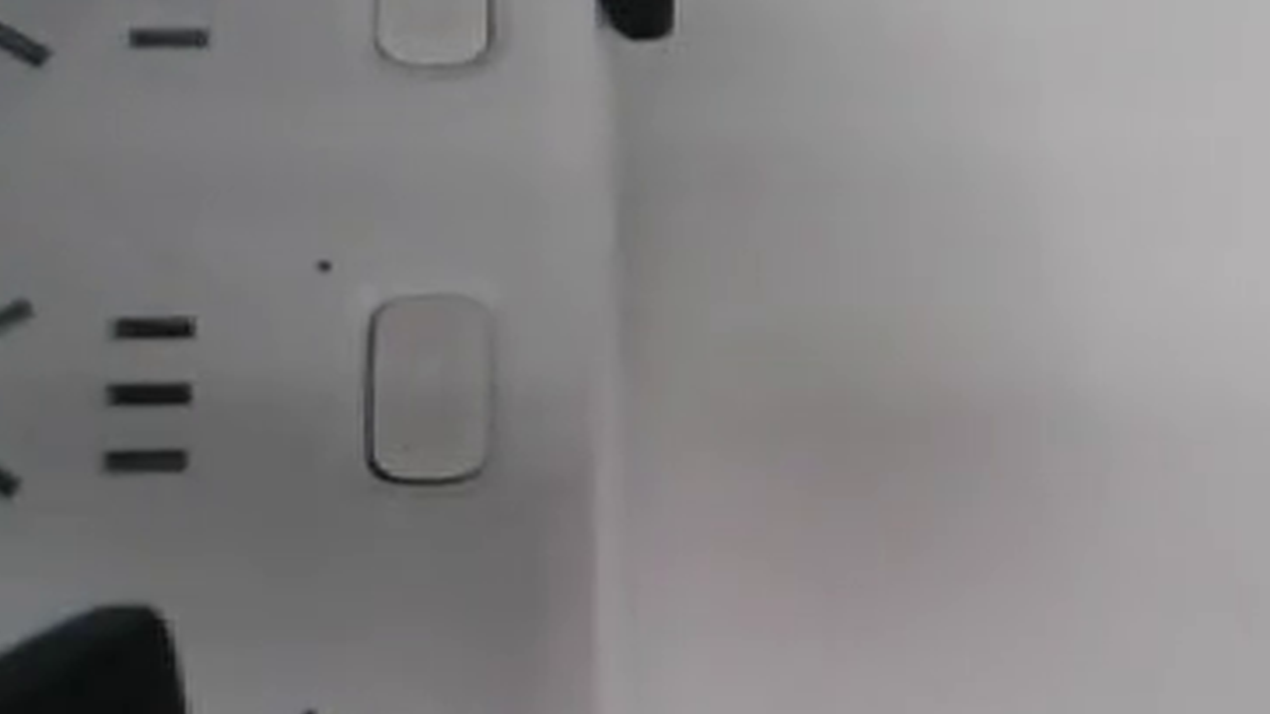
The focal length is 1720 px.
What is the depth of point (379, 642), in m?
0.159
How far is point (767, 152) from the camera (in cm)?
20.2
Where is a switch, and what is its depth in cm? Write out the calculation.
Pixel: (432, 372)
Edge pixels: (430, 295), (430, 484)
Size in pixels = 484 - 295 = 189 px
Real size ≈ 1.8 cm
Distance = focal length * real size / size in pixels = 1720 * 1.8 / 189 = 16.4 cm
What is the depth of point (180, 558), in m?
0.159
